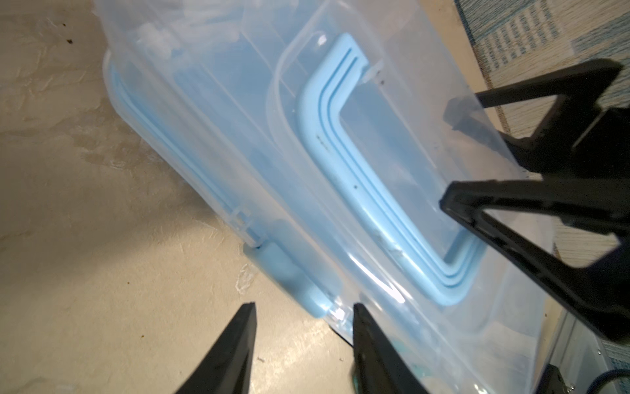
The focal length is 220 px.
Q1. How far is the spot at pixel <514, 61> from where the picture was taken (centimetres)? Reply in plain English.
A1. Looks like 43.0 cm.

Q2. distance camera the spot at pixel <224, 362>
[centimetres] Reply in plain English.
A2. Looks like 6.4 cm.

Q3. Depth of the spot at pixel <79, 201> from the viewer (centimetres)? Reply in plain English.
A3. Roughly 14.6 cm.

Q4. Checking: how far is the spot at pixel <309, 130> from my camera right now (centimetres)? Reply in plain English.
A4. That's 8.0 cm.

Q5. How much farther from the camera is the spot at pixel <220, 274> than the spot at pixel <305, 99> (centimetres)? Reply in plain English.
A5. The gap is 9.7 cm.

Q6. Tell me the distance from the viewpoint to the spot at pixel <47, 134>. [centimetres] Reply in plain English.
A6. Around 14.4 cm.

